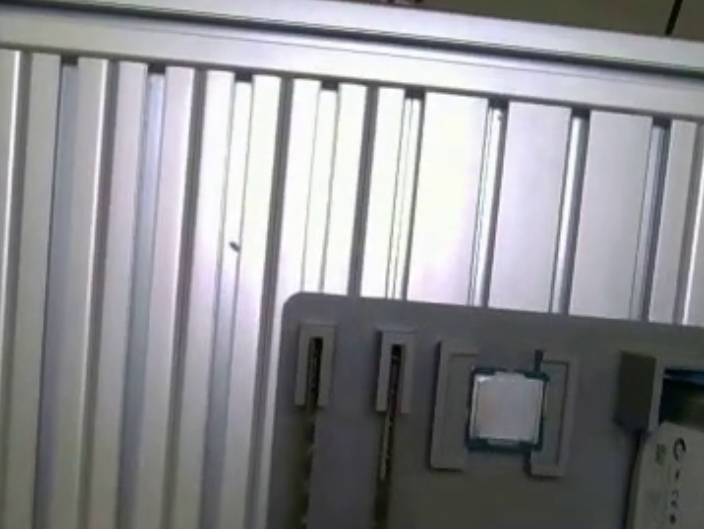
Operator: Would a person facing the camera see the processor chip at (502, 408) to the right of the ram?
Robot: no
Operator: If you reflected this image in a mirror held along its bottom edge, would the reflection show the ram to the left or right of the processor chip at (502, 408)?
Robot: left
